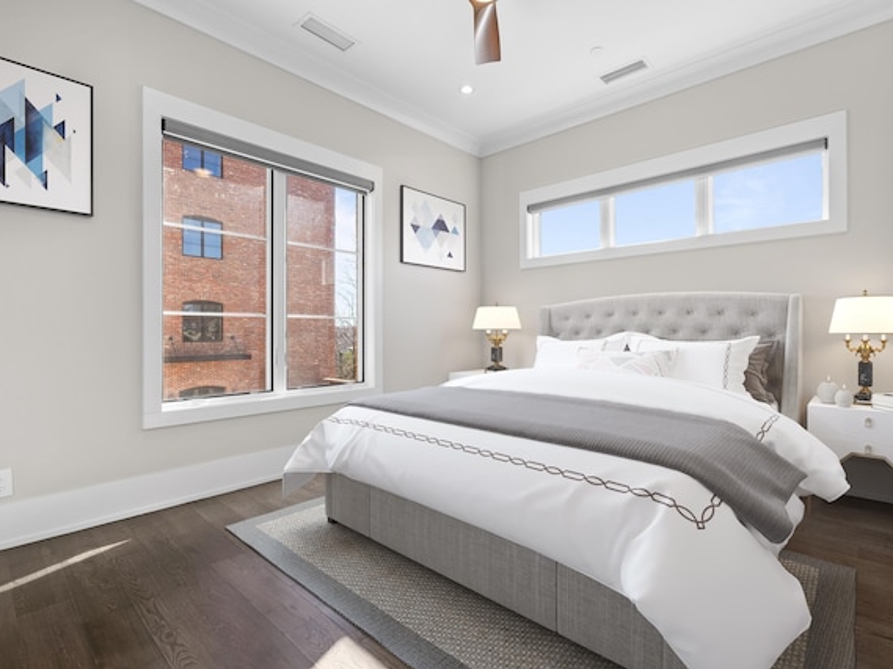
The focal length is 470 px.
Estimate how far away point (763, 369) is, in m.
2.842
